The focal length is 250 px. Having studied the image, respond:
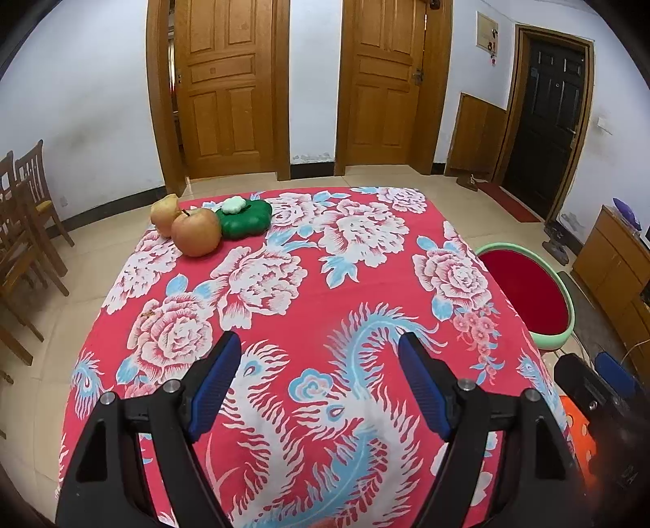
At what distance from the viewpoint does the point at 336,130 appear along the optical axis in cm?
168.5

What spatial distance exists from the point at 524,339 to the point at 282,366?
0.285 metres

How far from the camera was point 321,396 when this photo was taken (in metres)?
0.192

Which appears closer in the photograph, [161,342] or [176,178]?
[161,342]

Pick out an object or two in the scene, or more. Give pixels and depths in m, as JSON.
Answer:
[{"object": "red floral tablecloth", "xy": [308, 284], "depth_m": 0.289}, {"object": "red bucket", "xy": [527, 292], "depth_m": 0.402}, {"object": "green box", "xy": [245, 219], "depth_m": 0.349}]

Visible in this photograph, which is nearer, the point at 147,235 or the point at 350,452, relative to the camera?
the point at 350,452

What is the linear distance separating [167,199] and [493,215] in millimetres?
2112

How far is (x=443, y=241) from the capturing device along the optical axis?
0.363 m

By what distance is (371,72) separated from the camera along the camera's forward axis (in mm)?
1559

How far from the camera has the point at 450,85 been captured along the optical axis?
1531 millimetres

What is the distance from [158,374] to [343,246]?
278 mm

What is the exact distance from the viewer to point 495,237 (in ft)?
4.604

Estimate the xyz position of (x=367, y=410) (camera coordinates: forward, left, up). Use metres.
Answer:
(0.182, -0.038, -0.117)

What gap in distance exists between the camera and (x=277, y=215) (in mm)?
404

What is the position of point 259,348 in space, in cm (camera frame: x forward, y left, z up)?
(22.5, 6.0, -7.6)

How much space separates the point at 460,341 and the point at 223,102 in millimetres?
2087

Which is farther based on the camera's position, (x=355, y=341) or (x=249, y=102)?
(x=249, y=102)

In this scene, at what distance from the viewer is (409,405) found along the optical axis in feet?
0.601
